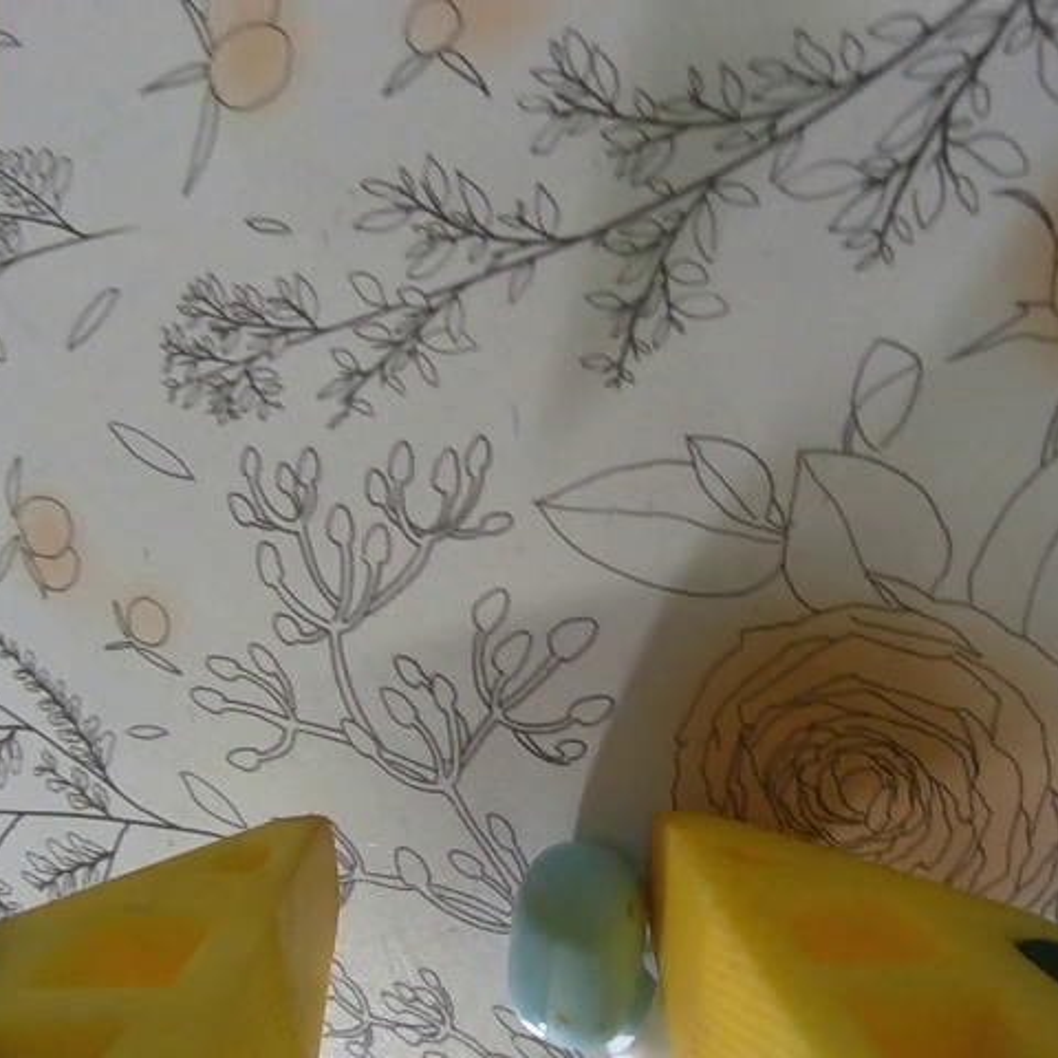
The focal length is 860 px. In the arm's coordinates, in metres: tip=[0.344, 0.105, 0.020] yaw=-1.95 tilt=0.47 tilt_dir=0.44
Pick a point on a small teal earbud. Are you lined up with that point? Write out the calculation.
Small teal earbud: at (580, 981)
Spot straight below the gripper: (519, 820)
Error right in the picture ≈ 0.009 m
Error up in the picture ≈ -0.015 m
Picture right, in the arm's axes = (cos(yaw), sin(yaw)) = (cos(-1.95), sin(-1.95)) = (-0.370, -0.929)
Picture up, in the arm's axes = (-sin(yaw), cos(yaw)) = (0.929, -0.370)
Move = error right × picture right + error up × picture up = 0.009 × (-0.370, -0.929) + (-0.015) × (0.929, -0.370) = (-0.017, -0.003) m
New position = tip + move = (0.344, 0.105) + (-0.017, -0.003) = (0.327, 0.102) m
Distance to move = √((-0.017)² + (-0.003)²) = 0.017 m
Lined up (within 0.02 m)? 0.017 < 0.02, so yes
